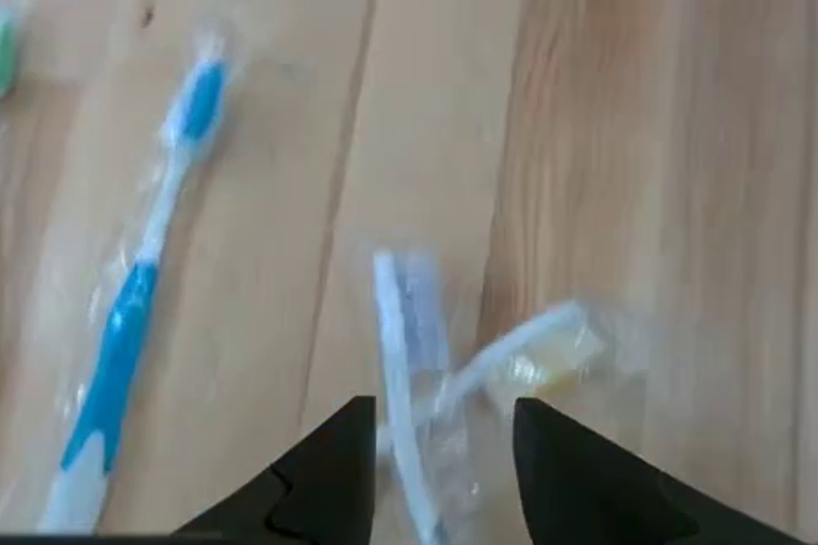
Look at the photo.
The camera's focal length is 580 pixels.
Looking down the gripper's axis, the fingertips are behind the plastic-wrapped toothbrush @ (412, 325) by 4.4 centimeters.
